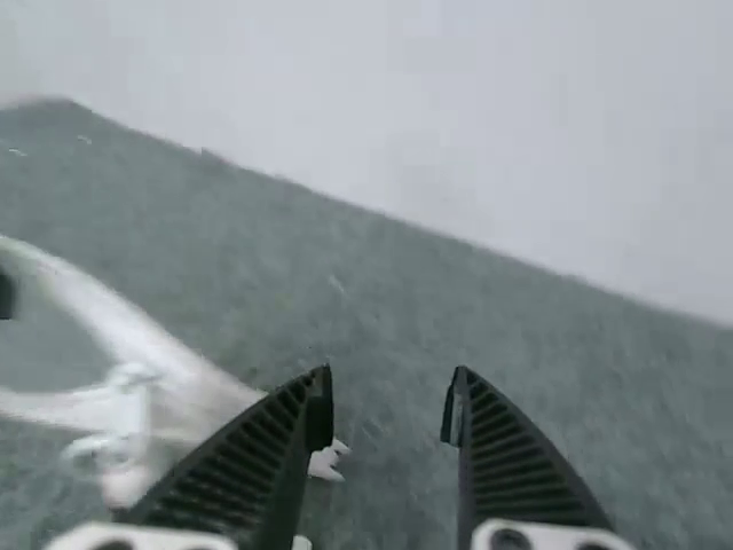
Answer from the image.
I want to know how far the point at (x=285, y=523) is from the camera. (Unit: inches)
3.6 in

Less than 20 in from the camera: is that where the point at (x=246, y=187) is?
no

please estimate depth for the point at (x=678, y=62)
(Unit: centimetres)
41.5 cm

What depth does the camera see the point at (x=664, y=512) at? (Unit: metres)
0.338 m

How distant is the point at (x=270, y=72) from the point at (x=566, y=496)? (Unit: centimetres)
57.6 cm

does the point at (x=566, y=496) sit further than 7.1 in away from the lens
no

